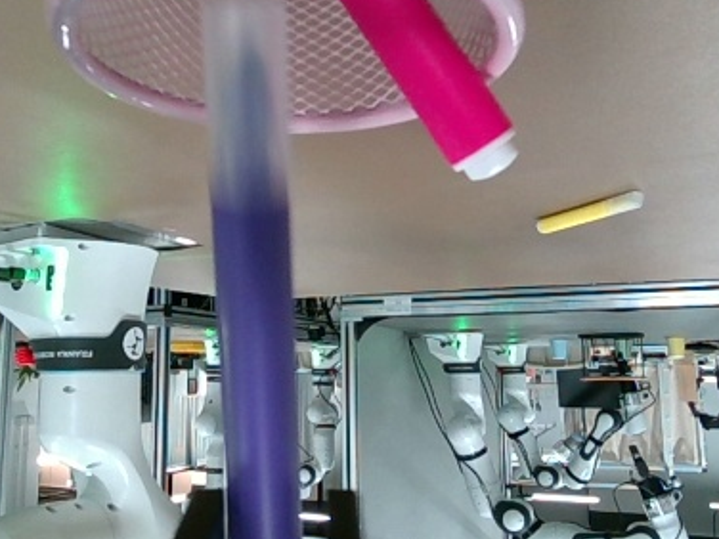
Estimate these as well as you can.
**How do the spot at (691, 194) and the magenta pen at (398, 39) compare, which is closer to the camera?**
The magenta pen at (398, 39).

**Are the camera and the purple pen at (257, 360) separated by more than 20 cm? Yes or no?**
No.

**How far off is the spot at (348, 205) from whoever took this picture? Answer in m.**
Approx. 0.705 m.

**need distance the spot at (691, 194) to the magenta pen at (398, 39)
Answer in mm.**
Approx. 615 mm.

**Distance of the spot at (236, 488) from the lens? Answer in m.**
Approx. 0.143 m.

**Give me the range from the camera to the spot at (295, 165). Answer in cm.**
Approx. 55.8 cm.

